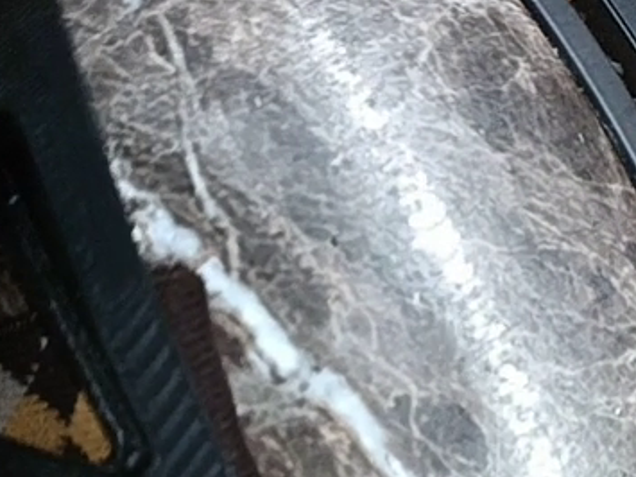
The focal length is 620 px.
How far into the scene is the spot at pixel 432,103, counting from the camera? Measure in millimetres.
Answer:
113 mm
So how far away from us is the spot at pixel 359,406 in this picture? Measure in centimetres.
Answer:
10.2 cm
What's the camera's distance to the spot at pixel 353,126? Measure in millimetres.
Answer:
111 mm
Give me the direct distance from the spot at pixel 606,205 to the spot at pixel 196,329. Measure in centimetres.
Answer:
8.0 cm
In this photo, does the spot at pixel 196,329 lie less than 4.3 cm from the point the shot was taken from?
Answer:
No
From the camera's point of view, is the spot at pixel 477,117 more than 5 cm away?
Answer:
Yes
